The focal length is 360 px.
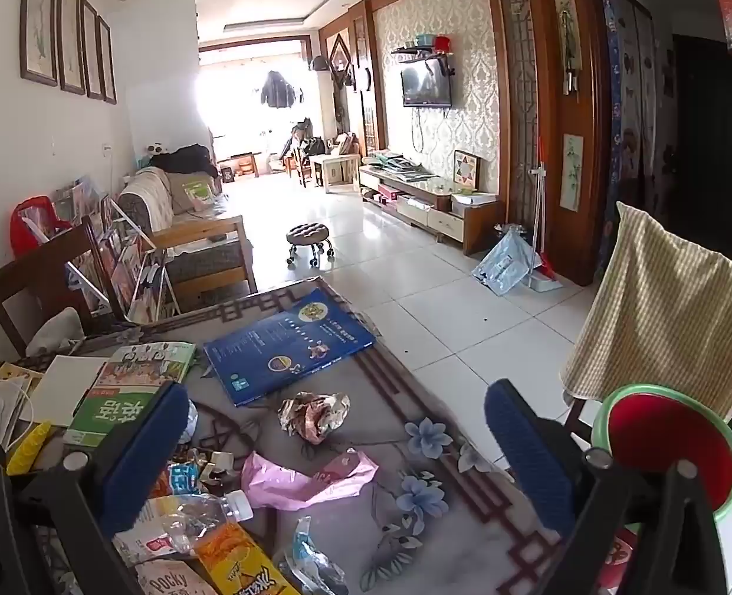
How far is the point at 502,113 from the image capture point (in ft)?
7.25

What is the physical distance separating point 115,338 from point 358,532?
0.64 metres

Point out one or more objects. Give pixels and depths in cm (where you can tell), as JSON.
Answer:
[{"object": "pink plastic bag", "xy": [304, 479], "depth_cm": 35.2}, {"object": "clear plastic bottle", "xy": [204, 512]}, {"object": "checked cloth", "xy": [676, 317]}, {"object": "blue book", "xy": [286, 346], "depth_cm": 59.9}, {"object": "patterned table", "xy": [458, 547], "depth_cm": 29.9}, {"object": "yellow snack box", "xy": [251, 582], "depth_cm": 23.1}]

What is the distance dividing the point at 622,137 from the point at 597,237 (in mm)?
706

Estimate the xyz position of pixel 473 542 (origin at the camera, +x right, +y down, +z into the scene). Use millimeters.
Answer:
(116, 253, 301)

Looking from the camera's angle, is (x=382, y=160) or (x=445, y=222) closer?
(x=445, y=222)

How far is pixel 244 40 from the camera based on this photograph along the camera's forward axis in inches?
155.71

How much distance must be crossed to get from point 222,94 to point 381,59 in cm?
243.9

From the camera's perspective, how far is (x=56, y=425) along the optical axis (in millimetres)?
415

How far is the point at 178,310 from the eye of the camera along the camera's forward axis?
194.6 cm

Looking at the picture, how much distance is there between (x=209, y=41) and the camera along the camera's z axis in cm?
369.1

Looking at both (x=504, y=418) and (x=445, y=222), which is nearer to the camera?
(x=504, y=418)

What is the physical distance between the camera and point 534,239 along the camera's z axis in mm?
2121

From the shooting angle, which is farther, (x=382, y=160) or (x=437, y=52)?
(x=382, y=160)

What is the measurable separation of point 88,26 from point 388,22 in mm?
2891

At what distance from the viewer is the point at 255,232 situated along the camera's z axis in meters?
3.37

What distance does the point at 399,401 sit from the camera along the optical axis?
1.621 ft

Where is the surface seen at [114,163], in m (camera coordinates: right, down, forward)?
(-1.895, -1.009, 2.134)
